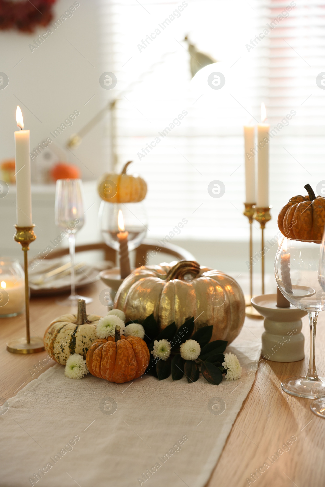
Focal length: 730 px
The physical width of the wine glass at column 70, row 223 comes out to 5.4 cm.
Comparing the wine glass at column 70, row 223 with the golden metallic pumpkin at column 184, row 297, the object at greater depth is the wine glass.
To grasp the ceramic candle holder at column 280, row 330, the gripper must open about 7.6 cm.
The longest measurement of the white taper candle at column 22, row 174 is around 19.2 cm.
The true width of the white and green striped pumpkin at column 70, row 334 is 9.0 cm.
